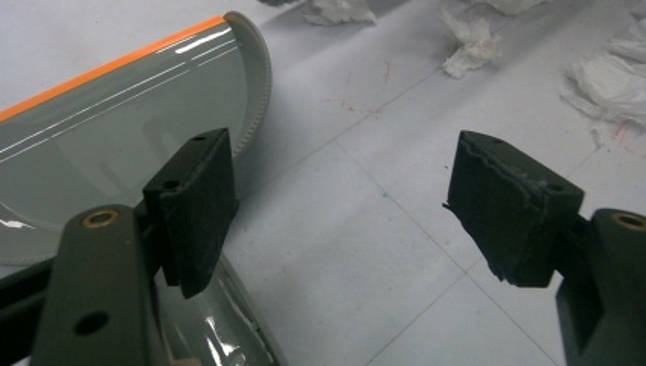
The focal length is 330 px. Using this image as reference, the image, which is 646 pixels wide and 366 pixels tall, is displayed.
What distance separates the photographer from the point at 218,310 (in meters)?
0.134

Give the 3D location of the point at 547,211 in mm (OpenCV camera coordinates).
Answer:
(50, 6, 73)

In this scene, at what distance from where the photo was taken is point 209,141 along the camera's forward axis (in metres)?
0.097

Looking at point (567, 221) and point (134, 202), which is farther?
point (134, 202)

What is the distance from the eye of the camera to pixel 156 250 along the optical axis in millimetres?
77

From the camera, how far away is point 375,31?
0.733 ft

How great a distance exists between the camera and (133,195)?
171 mm

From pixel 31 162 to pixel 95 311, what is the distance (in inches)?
7.30

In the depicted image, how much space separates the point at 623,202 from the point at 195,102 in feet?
0.755

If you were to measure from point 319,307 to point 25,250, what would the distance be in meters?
0.142

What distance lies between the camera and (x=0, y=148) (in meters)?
0.187

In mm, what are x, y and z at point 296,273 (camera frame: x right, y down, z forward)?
(-12, 41, 148)

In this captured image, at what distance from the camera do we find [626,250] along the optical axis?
63 mm

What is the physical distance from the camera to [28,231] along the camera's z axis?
0.162 metres

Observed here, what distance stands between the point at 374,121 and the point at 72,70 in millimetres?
203

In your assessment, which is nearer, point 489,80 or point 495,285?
point 495,285

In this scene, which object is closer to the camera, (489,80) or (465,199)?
(465,199)
